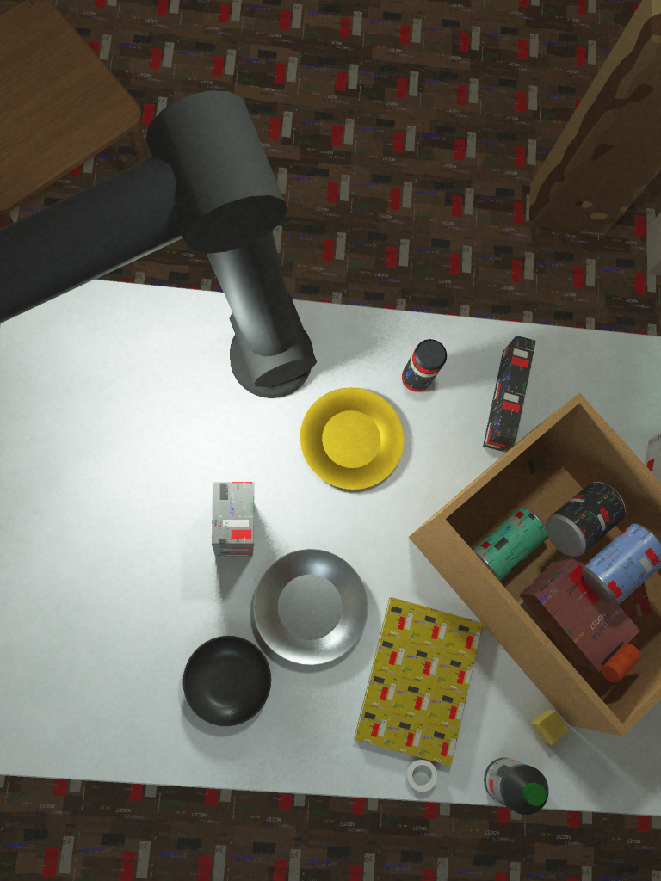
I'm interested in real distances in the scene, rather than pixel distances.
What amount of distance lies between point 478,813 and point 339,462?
1243 millimetres

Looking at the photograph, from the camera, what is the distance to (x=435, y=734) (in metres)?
1.476

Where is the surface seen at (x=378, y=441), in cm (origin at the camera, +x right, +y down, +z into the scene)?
(8.2, 0.2, 159.1)

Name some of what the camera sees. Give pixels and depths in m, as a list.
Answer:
- book [419, 681]: 1.492 m

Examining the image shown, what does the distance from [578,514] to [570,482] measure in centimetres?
21.6

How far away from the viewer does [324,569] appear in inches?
60.17

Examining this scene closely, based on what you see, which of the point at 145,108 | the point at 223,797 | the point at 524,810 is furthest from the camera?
the point at 145,108

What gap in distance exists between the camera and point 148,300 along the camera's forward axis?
5.298 ft

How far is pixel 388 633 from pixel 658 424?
0.611 m

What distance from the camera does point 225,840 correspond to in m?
2.284

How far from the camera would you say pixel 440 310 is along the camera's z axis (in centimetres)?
265.0

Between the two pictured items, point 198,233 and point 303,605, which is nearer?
point 198,233

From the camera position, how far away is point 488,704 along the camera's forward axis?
1513mm

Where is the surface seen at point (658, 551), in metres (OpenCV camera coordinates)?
(0.479, 0.161, 1.360)

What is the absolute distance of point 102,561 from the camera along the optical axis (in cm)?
150.8

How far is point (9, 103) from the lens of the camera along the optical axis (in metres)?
2.174

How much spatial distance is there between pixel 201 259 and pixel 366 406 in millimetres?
1194

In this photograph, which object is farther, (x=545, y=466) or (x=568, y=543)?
(x=545, y=466)
